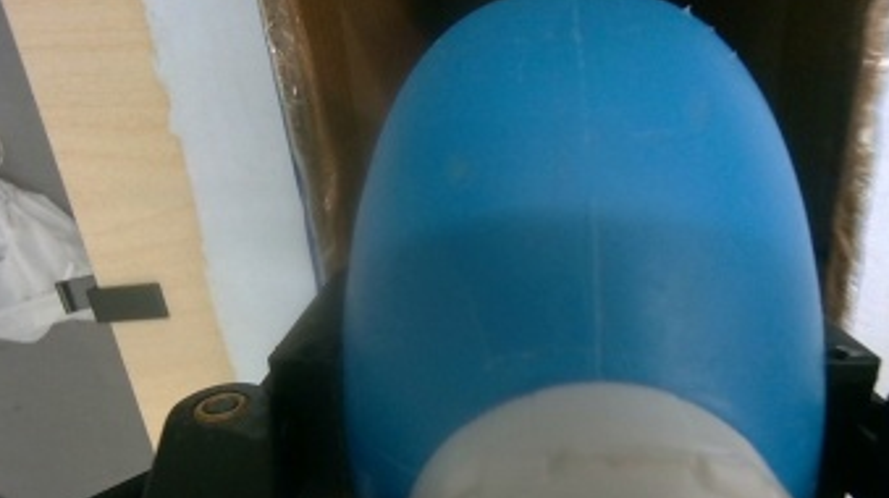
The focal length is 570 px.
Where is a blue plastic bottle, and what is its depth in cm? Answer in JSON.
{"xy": [580, 250], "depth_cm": 6.6}
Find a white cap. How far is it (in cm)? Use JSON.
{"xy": [596, 494], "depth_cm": 5.0}
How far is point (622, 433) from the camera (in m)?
0.056
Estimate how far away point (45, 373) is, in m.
1.153
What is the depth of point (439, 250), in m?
0.070
